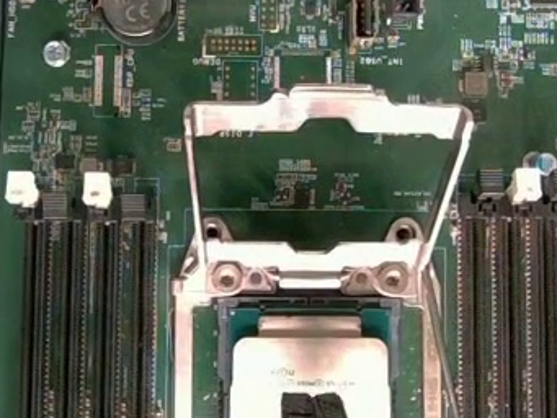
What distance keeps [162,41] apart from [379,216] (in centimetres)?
8.2

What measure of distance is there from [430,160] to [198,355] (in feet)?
0.285

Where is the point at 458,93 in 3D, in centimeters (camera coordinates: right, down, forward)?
(5.3, -3.4, 19.0)

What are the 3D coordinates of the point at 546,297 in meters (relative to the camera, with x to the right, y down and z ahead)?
(0.076, 0.025, 0.187)

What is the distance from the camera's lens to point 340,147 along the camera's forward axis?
0.189 meters

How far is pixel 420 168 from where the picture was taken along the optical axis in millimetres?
190

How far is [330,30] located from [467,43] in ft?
0.135

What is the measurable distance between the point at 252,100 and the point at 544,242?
3.66 inches

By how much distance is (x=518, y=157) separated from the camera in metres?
0.191

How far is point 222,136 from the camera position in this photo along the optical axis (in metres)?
0.188

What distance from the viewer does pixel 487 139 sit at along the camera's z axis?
0.190 m

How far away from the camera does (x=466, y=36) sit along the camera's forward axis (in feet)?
0.623

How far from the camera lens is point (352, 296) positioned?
184 mm

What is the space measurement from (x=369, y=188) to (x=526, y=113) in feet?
0.170

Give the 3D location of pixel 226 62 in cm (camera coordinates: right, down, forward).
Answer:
(-1.5, -4.3, 18.8)

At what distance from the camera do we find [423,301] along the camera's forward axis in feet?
0.617

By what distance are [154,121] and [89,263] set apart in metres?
0.044

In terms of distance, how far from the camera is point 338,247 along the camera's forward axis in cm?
18.1
